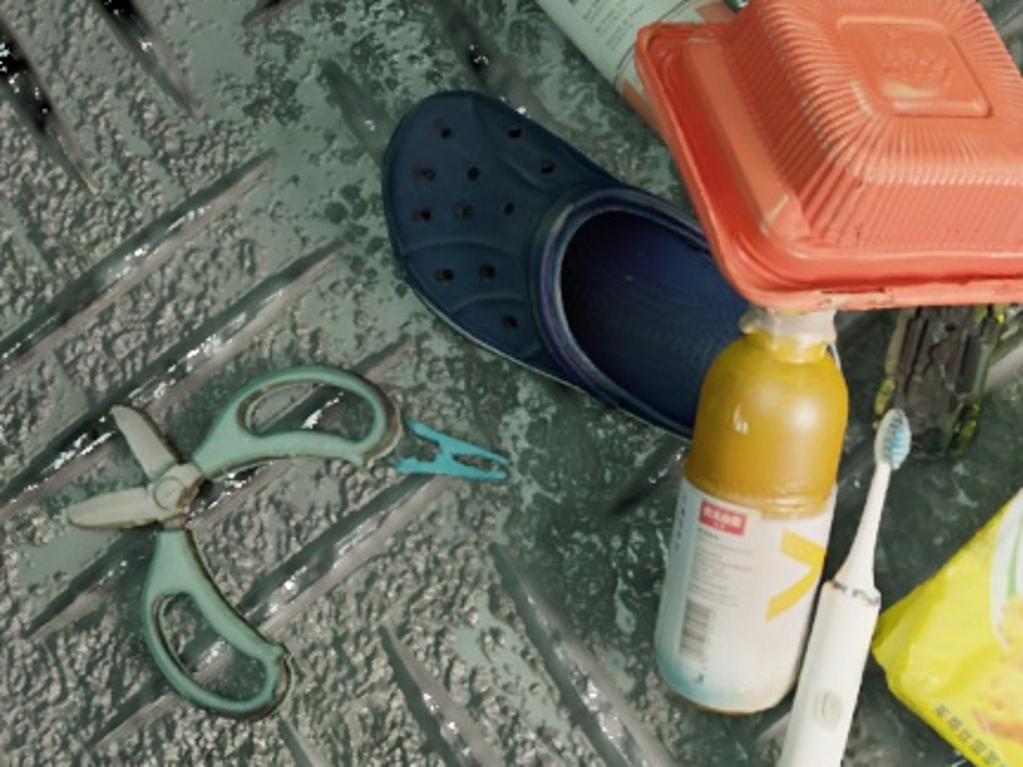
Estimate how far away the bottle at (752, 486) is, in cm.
94.7
